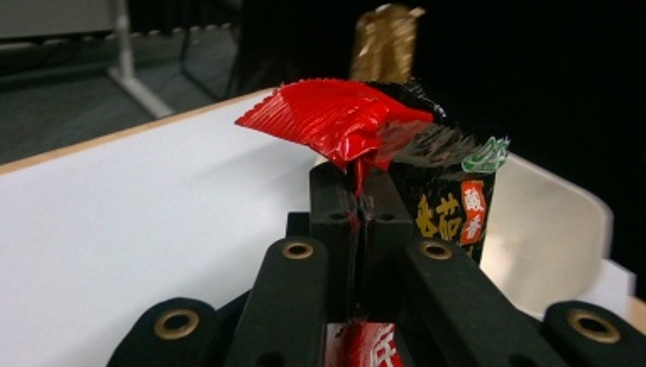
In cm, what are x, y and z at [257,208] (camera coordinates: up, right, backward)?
(-2.5, -6.4, -35.8)

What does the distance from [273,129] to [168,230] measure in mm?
249

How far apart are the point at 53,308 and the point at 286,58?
123.9 centimetres

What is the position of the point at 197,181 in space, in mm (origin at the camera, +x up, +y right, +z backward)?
(2, -128, -368)

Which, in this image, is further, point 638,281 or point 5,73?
point 5,73

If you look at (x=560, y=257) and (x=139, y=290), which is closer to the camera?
(x=139, y=290)

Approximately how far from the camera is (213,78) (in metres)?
1.939

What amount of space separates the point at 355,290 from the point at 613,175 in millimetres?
638

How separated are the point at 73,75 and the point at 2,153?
0.616m

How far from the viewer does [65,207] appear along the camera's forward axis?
306 millimetres

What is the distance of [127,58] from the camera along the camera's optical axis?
160.3 cm

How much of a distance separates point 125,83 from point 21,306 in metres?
1.646

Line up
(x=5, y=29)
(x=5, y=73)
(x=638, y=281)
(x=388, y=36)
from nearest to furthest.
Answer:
(x=388, y=36) < (x=638, y=281) < (x=5, y=29) < (x=5, y=73)

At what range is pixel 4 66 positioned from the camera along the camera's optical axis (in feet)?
5.091

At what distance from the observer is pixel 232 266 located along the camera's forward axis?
0.300 metres

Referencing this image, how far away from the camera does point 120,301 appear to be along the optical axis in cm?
25.6

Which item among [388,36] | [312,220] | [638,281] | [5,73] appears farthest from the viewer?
[5,73]

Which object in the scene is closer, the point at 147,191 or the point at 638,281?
the point at 147,191

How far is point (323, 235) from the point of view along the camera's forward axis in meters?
0.079

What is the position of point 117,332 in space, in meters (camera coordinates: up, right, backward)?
(-0.099, -0.137, -0.239)

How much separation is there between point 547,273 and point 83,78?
1.925 meters

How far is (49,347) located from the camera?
22.3 centimetres

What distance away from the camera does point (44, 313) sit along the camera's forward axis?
0.778 feet
